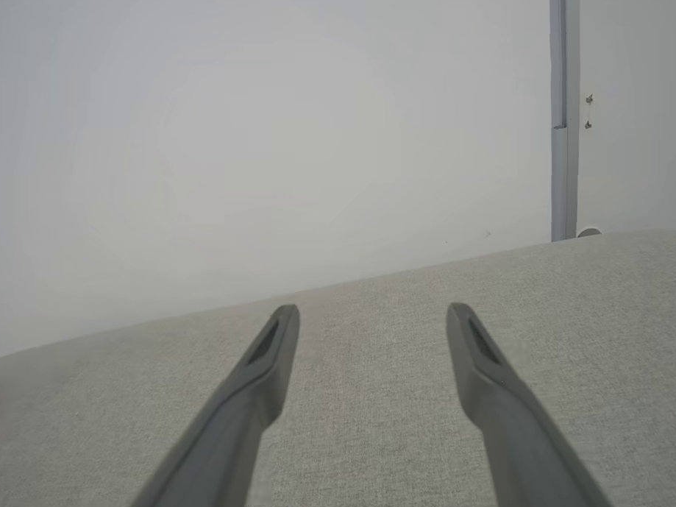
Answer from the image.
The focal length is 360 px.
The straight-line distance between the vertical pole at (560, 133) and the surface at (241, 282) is 58.8 cm.
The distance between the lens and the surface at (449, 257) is 60.9 cm.
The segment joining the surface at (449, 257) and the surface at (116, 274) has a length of 58.2 cm.
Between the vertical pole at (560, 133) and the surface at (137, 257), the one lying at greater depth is the surface at (137, 257).
